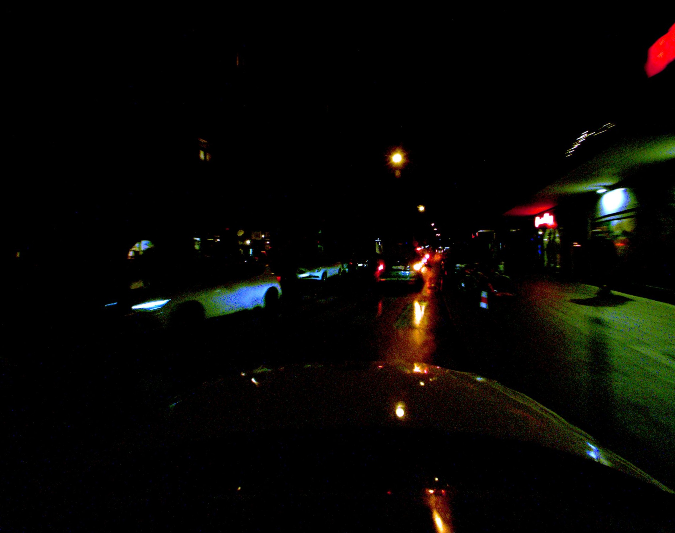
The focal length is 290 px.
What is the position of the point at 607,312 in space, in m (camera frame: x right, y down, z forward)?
(5.70, 0.94, 6.07)

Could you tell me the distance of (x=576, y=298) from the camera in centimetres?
791

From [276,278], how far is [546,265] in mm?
16119

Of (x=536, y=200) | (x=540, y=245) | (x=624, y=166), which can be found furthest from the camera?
(x=540, y=245)

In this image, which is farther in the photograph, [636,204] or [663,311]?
[636,204]

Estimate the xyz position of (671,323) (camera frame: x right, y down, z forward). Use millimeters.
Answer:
(5884, 993, 5059)

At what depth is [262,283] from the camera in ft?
26.0

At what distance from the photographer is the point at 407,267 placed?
1213cm

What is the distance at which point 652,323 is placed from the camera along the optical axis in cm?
518

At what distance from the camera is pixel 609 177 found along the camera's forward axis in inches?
338

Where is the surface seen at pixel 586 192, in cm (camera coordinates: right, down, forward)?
(937, -278, 1064)

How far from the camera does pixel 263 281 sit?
795 centimetres

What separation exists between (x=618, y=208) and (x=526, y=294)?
3.99 metres

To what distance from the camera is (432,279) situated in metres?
14.1

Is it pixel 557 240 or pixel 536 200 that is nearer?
pixel 536 200

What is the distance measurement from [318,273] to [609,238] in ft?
39.6

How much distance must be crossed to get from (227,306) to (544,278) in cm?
1314

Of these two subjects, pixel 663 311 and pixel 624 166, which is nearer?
pixel 663 311

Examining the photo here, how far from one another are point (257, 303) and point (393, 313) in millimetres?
3656

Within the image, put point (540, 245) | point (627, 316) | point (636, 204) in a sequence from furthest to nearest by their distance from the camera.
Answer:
point (540, 245), point (636, 204), point (627, 316)

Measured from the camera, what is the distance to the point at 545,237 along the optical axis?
16.6m

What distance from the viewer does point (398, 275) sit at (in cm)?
1220

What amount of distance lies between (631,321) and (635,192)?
497 cm
